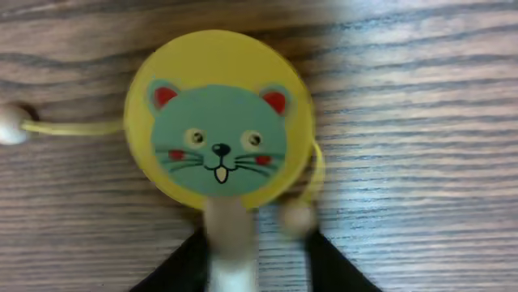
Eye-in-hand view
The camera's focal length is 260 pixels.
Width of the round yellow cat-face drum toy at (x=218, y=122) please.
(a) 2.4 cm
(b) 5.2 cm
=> (b) 5.2 cm
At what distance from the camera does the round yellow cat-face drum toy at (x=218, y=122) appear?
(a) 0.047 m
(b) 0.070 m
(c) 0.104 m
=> (b) 0.070 m
